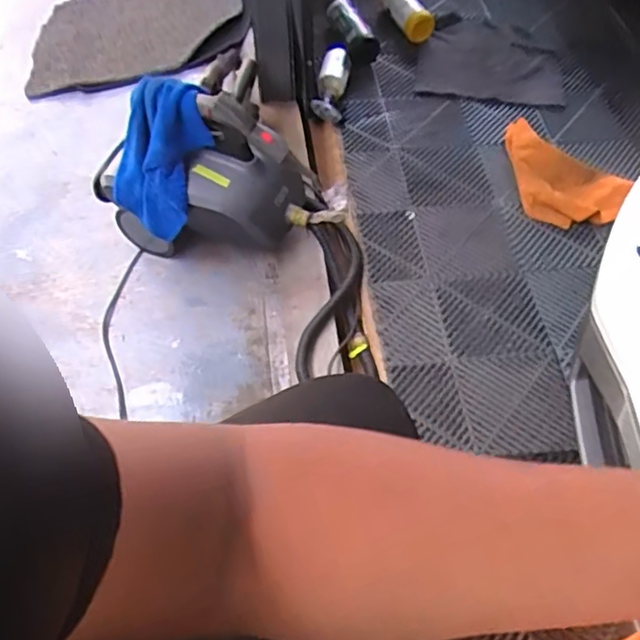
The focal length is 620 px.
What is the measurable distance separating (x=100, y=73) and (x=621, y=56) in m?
1.415

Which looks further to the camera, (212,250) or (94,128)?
(94,128)

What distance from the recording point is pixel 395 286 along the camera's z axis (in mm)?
1276

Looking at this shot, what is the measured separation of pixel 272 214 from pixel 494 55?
885 mm

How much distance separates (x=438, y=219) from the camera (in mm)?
1377

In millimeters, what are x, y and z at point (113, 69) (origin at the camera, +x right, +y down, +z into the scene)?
(-575, -698, 1730)

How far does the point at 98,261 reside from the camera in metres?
1.366

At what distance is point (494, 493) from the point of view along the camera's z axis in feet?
0.986

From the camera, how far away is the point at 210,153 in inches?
45.99

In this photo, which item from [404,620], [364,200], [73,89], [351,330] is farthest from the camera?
[73,89]

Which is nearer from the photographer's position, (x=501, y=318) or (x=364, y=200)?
(x=501, y=318)

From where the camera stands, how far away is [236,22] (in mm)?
1786

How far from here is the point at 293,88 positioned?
157.5cm

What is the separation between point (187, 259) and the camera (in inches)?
52.78

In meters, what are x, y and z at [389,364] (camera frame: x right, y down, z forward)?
(0.130, 0.083, 1.170)

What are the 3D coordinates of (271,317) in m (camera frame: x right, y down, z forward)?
(-0.097, -0.006, 1.237)

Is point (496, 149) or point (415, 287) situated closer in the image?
point (415, 287)

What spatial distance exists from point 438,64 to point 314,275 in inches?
31.01

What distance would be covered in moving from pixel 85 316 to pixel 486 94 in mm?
1131

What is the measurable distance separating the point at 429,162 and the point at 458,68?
15.12 inches

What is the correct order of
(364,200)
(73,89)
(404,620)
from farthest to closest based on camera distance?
(73,89)
(364,200)
(404,620)

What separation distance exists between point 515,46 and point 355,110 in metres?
0.545

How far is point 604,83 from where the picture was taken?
1.626 metres
